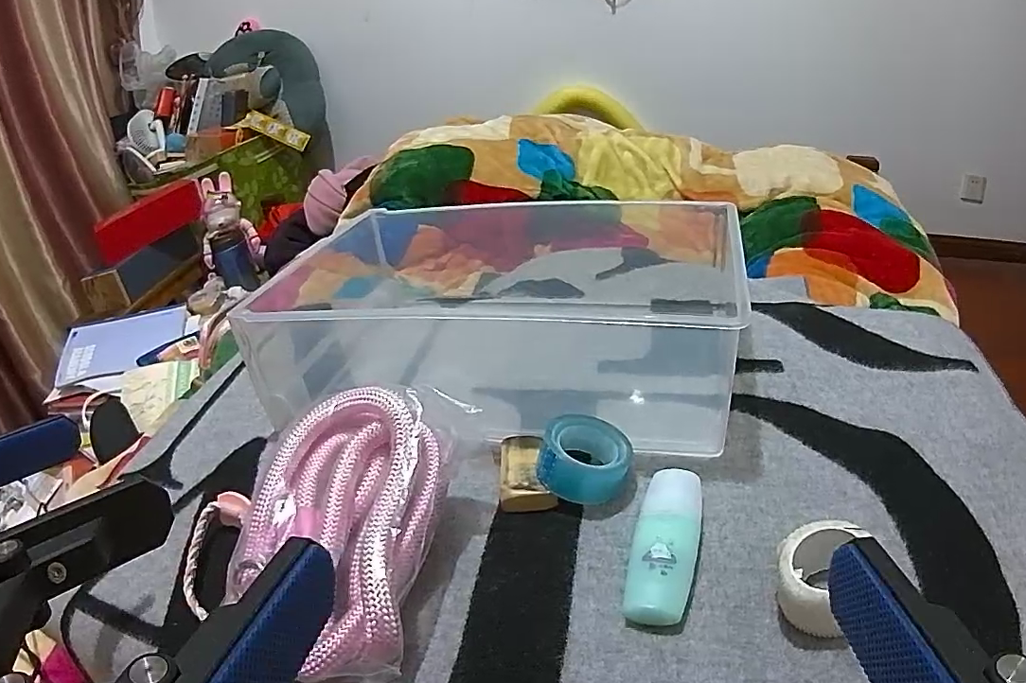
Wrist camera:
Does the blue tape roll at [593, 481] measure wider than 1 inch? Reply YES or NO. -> YES
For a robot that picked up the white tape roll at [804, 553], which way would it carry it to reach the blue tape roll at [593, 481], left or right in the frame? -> Left
